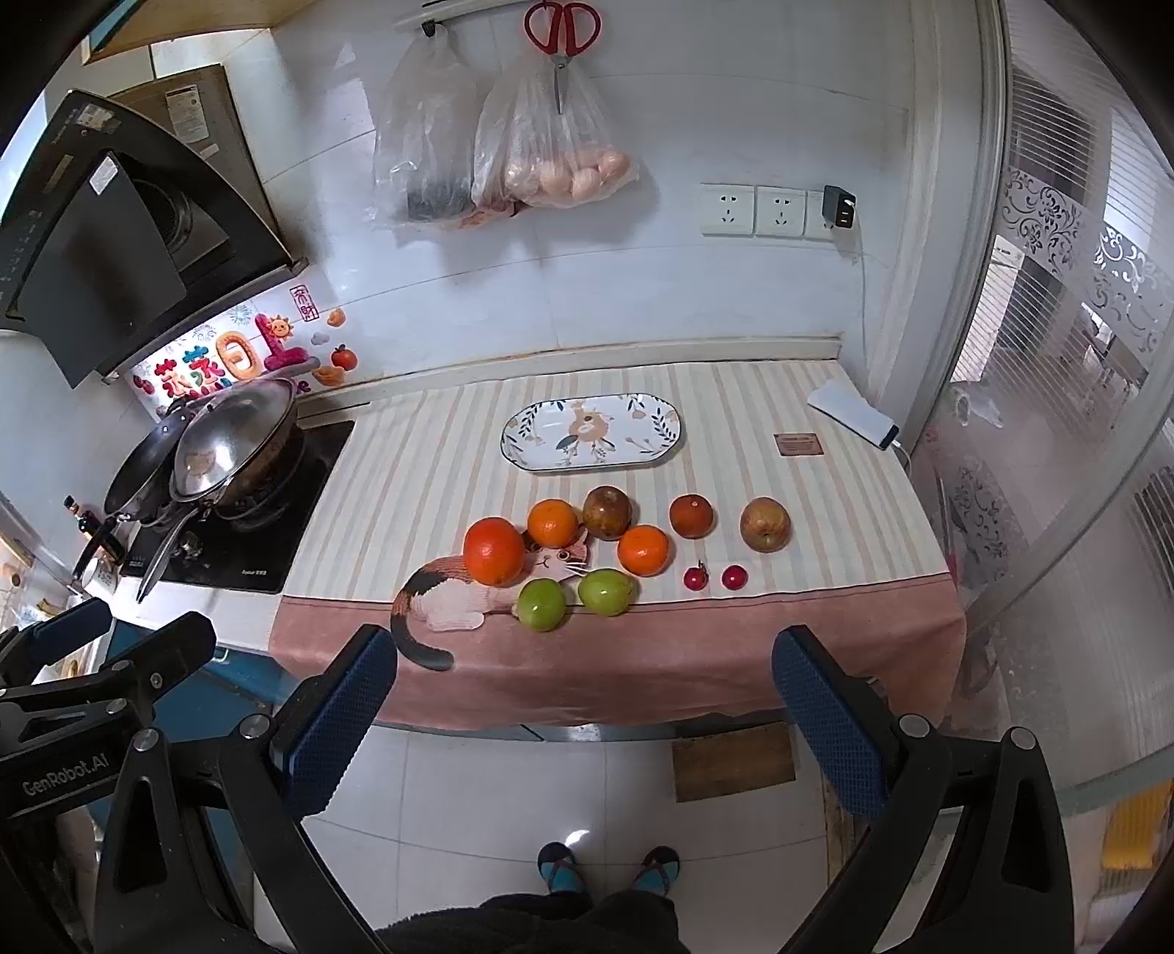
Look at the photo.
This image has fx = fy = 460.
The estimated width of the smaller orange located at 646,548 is 6 cm.
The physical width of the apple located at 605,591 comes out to 6 cm.
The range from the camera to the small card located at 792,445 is 65 cm.
